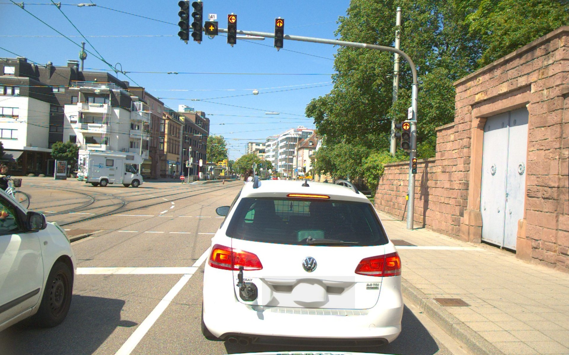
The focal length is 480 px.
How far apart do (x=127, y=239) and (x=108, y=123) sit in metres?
64.3

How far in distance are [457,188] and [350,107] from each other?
1461 centimetres

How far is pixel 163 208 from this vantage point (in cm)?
2081

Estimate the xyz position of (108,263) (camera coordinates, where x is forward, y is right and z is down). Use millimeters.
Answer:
(7927, -2985, 1399)

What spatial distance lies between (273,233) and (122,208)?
56.7 feet

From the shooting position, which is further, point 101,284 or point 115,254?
point 115,254

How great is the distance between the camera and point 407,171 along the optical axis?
17586 millimetres

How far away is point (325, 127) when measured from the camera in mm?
29306

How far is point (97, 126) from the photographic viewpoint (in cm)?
6793

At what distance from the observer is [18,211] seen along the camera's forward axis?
4135 mm

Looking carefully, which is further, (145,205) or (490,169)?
(145,205)

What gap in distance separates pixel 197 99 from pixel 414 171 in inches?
643

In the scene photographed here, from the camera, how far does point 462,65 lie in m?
23.6

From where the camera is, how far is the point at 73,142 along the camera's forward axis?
229 feet

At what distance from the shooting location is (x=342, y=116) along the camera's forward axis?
25.5 meters

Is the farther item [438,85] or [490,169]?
[438,85]

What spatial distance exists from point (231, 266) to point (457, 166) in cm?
1017

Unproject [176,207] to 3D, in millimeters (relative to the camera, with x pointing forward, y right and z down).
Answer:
(21091, -4970, 1401)

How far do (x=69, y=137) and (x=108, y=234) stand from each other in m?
64.7

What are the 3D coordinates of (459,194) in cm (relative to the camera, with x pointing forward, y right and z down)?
(1233, 439, 48)

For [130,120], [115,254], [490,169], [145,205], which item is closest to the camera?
[115,254]

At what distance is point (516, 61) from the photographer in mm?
9653

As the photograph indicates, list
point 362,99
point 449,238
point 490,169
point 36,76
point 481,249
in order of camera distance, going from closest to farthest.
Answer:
point 481,249 < point 490,169 < point 449,238 < point 362,99 < point 36,76
